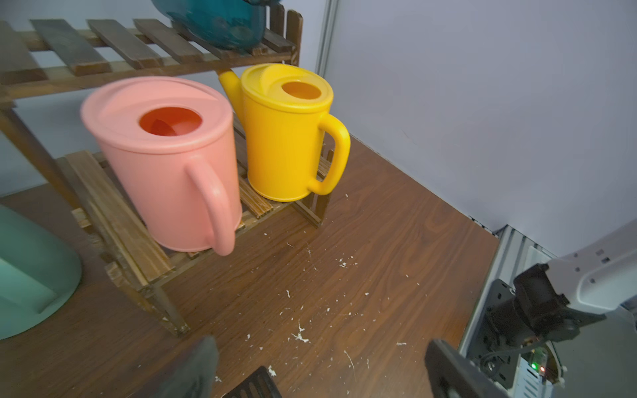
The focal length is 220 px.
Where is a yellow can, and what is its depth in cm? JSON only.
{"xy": [282, 97], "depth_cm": 22.1}
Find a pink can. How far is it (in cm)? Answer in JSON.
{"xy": [158, 122], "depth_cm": 17.6}
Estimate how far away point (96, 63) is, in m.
0.175
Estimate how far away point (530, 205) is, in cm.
54.8
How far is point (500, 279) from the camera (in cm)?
47.7
